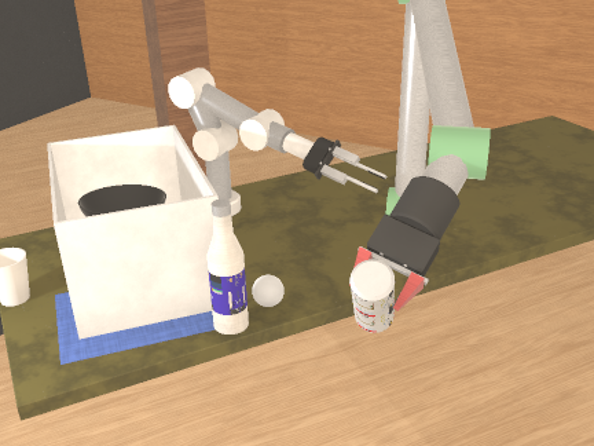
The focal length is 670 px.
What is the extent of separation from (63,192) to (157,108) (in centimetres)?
149.0

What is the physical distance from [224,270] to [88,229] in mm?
223

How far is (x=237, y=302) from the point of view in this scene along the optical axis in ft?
3.590

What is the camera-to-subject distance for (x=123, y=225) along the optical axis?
1054 millimetres

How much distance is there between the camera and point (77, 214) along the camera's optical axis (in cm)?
141.1

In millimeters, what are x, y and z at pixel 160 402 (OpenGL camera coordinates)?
(-395, -518, -1907)

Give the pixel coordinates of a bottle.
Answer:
[227,273]

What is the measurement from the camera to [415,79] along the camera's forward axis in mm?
1185

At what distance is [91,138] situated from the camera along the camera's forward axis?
1.353 meters

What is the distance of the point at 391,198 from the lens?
1285mm

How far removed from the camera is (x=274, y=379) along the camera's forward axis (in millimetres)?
1989

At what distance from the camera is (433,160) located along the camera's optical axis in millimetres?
913

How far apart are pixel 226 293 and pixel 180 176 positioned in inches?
16.51

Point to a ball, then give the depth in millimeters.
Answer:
[267,291], 1156 millimeters

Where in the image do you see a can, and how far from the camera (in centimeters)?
[373, 295], 78.8 centimeters

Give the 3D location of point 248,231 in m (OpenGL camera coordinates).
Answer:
(-0.106, -0.020, -1.443)

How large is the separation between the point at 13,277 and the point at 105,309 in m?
0.205

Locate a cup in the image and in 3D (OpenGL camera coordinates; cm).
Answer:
[8,277], at (-51.4, -9.7, -117.3)
